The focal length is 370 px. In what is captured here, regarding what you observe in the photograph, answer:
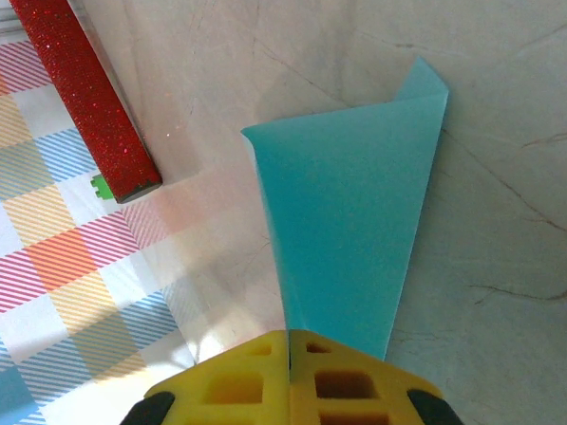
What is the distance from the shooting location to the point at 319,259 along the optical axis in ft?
0.347

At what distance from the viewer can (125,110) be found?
311mm

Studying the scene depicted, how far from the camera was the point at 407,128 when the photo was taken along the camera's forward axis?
3.29 inches

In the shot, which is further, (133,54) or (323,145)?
(133,54)

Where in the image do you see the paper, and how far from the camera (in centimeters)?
(349, 219), 9.9 centimeters

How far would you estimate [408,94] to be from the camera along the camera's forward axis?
85mm

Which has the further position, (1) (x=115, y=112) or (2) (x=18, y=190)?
(2) (x=18, y=190)

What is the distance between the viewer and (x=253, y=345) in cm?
8.2

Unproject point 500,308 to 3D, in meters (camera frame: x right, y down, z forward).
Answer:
(0.052, 0.023, 0.089)

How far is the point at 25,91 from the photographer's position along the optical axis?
66.7 cm

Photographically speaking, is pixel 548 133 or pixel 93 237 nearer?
pixel 548 133

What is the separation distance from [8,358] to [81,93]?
0.559 meters

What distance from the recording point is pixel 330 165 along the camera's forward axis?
95 millimetres

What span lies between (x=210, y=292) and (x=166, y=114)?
0.170 metres

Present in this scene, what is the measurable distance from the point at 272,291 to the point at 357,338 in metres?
0.096

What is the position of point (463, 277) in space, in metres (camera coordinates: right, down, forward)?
(0.046, 0.017, 0.095)

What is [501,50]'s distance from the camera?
66 millimetres

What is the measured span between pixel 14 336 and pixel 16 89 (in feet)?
1.417
